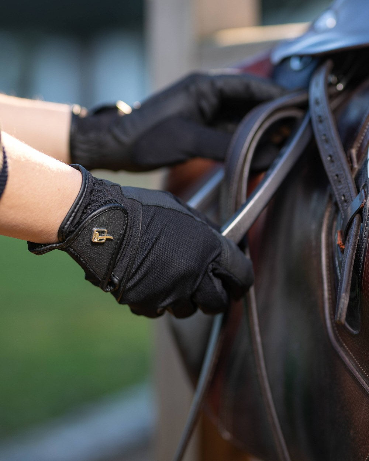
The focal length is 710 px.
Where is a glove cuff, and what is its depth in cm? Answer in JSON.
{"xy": [91, 236], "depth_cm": 57.8}
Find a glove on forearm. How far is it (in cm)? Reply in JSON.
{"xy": [150, 250], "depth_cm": 59.6}
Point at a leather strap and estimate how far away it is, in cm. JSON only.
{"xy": [335, 176], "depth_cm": 59.8}
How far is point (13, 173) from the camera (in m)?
0.541
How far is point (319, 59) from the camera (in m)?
0.719
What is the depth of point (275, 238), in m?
0.669
